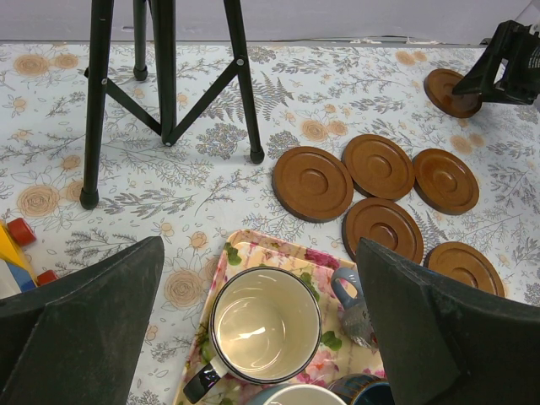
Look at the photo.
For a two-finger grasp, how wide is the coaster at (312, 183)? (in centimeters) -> 10.8
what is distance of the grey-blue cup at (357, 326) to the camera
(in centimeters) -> 31.7
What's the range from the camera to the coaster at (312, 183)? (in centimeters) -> 43.4
